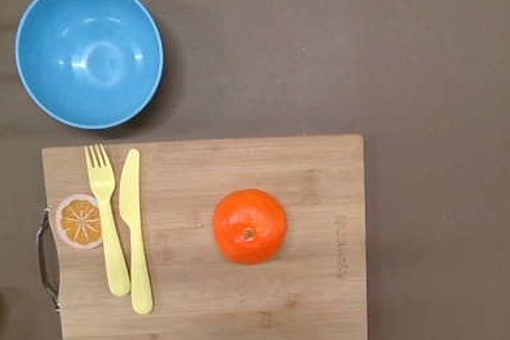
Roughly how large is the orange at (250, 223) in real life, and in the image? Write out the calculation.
Physical size ≈ 7.2 cm
Edge pixels: (250, 189), (250, 263)
Size in pixels = 263 - 189 = 74 px
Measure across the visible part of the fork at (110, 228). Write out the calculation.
Physical size ≈ 15.8 cm
Edge pixels: (95, 144), (123, 294)
Size in pixels = √((123 - 95)² + (294 - 144)²) = 153 px
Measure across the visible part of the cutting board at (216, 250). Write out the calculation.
Physical size ≈ 32.3 cm
Edge pixels: (58, 257), (364, 244)
Size in pixels = √((364 - 58)² + (257 - 244)²) = 306 px
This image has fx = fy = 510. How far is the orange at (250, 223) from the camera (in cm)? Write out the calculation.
Depth = focal length · physical size / size in pixels = 510 · 7.2 / 74 = 49.6 cm
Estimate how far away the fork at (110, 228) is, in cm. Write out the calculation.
Depth = focal length · physical size / size in pixels = 510 · 15.8 / 153 = 52.7 cm
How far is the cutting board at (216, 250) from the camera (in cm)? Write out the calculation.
Depth = focal length · physical size / size in pixels = 510 · 32.3 / 306 = 53.8 cm
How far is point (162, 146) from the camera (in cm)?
51.9
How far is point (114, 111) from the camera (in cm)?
49.8
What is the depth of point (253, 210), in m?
0.48
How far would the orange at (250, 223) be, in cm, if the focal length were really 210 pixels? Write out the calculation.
Depth = focal length · physical size / size in pixels = 210 · 7.2 / 74 = 20.4 cm
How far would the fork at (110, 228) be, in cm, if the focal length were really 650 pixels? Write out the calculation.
Depth = focal length · physical size / size in pixels = 650 · 15.8 / 153 = 67.1 cm
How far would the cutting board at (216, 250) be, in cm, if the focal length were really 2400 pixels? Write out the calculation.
Depth = focal length · physical size / size in pixels = 2400 · 32.3 / 306 = 253.3 cm
